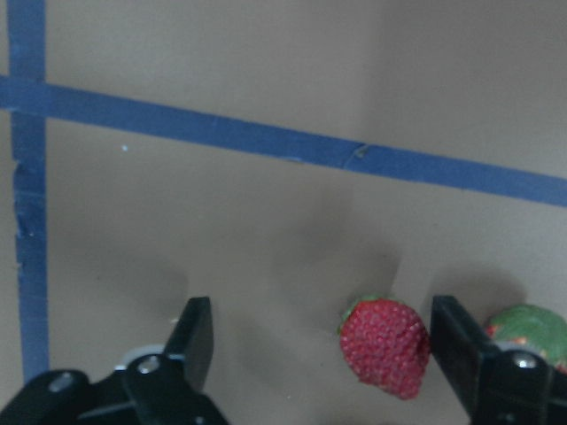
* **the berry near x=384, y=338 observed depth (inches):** 5
